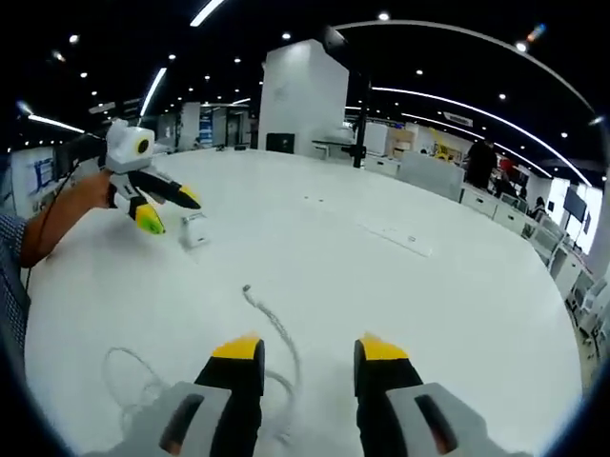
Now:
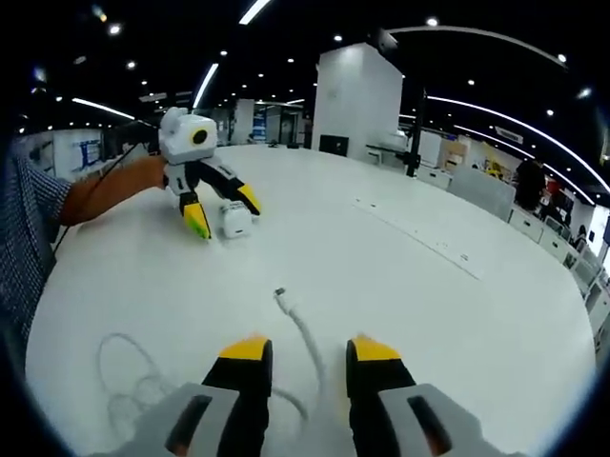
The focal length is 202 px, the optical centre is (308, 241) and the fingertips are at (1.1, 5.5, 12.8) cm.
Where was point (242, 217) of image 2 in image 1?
[202, 225]
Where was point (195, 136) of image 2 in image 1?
[140, 145]
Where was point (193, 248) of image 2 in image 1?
[159, 260]
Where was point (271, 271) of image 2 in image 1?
[234, 272]
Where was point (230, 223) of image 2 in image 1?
[192, 233]
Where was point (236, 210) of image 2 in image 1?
[196, 220]
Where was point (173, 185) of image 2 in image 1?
[122, 191]
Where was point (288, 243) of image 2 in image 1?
[246, 244]
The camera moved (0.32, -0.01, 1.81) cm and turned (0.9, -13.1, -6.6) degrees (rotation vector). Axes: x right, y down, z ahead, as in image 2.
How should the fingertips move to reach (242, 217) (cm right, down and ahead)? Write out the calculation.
Same point in image 1: (202, 225)
Lens distortion: too large to triangulate
Depth: about 23.1 cm
Right of the camera: about -7.8 cm
Down from the camera: about -2.8 cm
Offset = (right, down, depth) - fingertips = (-7.8, -2.8, 23.1) - (1.1, 5.5, 12.8) = (-8.9, -8.3, 10.3) cm
Would the fingertips close on that exact spot? no
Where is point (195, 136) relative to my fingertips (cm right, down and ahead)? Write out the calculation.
Same point in image 1: (140, 145)
Lens distortion: too large to triangulate
Depth: about 21.3 cm
Right of the camera: about -15.1 cm
Down from the camera: about -14.0 cm
Offset = (right, down, depth) - fingertips = (-15.1, -14.0, 21.3) - (1.1, 5.5, 12.8) = (-16.2, -19.5, 8.5) cm
Would the fingertips close on that exact spot? no
